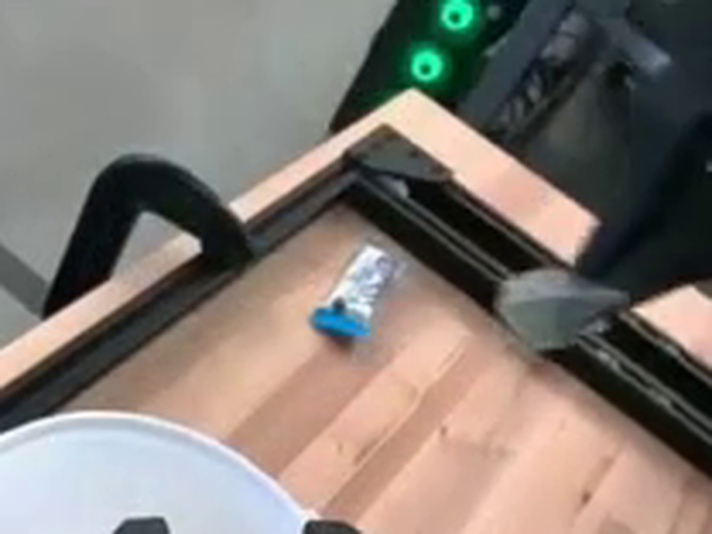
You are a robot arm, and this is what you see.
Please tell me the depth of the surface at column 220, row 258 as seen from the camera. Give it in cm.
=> I'd estimate 63 centimeters.
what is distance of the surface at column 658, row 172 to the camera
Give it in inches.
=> Approximately 15 inches.
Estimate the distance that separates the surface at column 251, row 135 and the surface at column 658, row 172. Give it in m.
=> Straight line: 2.12 meters.
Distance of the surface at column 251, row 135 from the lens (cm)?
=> It's roughly 245 centimeters from the lens.
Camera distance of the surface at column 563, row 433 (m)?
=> I'd say 0.68 meters.
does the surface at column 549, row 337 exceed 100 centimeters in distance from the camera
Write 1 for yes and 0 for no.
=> 0
